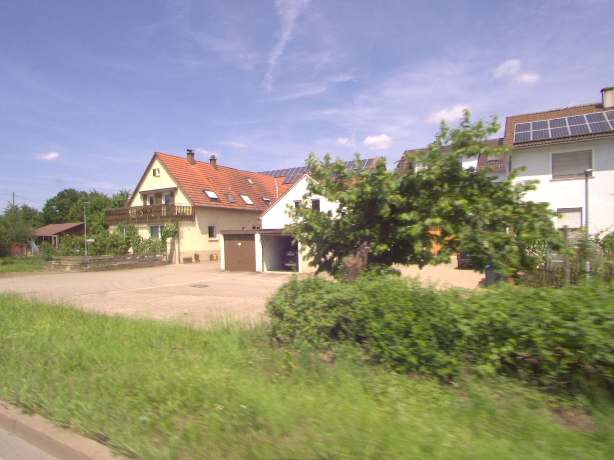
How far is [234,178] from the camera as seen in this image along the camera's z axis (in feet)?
132

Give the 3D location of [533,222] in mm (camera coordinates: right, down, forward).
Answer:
(3041, -93, 5209)

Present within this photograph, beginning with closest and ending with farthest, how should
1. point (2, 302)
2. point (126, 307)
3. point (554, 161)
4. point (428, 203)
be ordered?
point (428, 203) → point (2, 302) → point (126, 307) → point (554, 161)

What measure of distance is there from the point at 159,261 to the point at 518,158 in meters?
24.3

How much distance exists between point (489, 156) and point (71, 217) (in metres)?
83.6

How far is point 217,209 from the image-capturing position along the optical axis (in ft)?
109

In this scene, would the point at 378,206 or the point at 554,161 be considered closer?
the point at 378,206

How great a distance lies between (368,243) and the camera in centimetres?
672

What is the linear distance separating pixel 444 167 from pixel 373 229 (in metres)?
1.55

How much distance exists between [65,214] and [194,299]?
77.9 meters

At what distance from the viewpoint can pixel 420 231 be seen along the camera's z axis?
6.18 meters

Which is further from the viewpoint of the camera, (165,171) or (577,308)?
(165,171)

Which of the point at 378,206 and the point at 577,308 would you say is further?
the point at 378,206

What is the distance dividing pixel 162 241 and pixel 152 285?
1272 cm

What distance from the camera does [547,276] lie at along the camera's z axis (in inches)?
639

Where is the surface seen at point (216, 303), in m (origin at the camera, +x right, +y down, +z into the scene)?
(-2.96, 2.28, 12.07)

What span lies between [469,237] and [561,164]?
18.6m

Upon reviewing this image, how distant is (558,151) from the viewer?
797 inches

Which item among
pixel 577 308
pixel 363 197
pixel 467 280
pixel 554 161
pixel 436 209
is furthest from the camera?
pixel 554 161

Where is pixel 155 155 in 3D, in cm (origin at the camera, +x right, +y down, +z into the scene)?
(-1359, -639, 3324)

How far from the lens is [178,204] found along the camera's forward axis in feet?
105

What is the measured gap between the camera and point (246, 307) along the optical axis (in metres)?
11.4

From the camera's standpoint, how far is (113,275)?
68.3 feet
